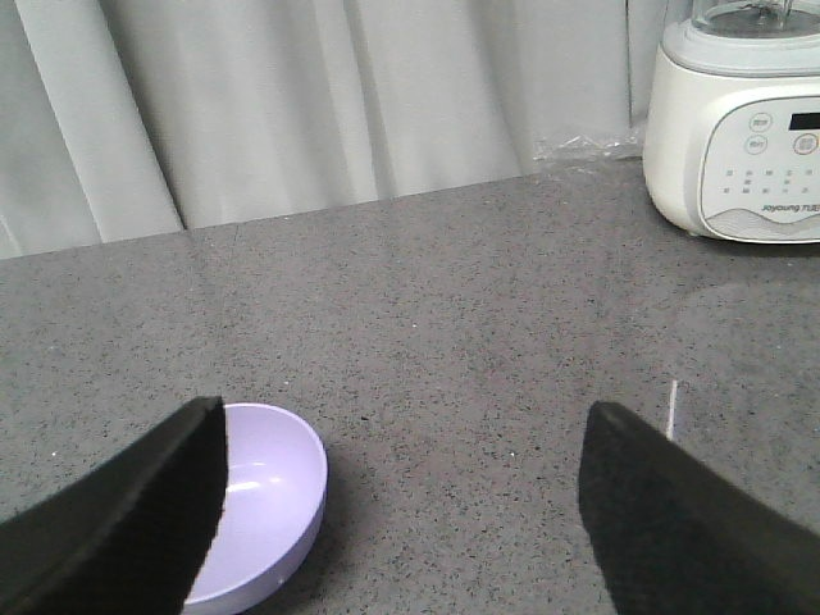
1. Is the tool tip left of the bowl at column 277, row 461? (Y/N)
N
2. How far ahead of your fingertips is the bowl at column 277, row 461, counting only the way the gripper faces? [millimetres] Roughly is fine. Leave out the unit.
243
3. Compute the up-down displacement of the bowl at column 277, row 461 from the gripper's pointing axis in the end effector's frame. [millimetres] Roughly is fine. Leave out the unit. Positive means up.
-182
